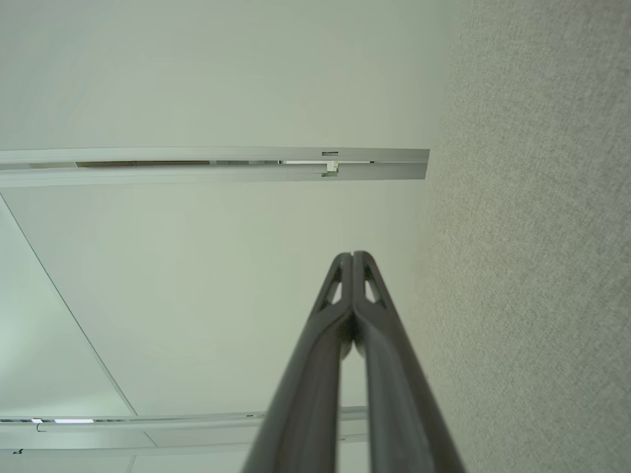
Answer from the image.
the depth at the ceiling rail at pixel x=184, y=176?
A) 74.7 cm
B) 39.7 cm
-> A
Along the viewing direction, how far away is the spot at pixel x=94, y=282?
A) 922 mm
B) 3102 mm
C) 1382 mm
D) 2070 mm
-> A
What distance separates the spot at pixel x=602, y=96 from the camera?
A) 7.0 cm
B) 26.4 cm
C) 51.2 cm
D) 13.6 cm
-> D
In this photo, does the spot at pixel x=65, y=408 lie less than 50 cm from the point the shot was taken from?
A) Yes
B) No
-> B
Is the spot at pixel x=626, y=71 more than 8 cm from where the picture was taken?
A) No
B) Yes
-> B
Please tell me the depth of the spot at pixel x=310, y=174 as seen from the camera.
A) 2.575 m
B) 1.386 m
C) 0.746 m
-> C
